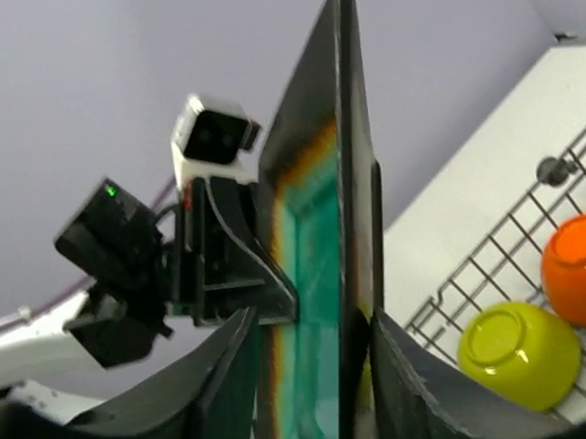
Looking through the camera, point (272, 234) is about 313 mm away.
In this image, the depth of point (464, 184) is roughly 757 mm.
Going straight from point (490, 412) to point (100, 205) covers 375 mm.
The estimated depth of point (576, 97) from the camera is 687 mm.
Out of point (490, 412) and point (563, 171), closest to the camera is point (490, 412).
